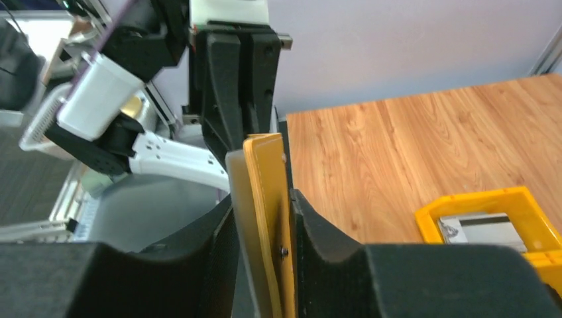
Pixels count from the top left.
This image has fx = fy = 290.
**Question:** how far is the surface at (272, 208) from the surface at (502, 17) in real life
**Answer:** 0.800 metres

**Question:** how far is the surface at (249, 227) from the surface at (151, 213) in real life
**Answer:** 0.637 metres

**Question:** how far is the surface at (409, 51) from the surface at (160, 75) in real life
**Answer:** 0.616 metres

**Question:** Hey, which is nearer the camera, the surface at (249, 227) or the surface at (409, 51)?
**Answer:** the surface at (249, 227)

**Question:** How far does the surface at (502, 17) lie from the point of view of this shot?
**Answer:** 0.639 metres

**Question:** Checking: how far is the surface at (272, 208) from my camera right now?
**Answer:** 0.122 metres

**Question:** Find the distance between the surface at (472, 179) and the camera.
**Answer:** 0.591 metres

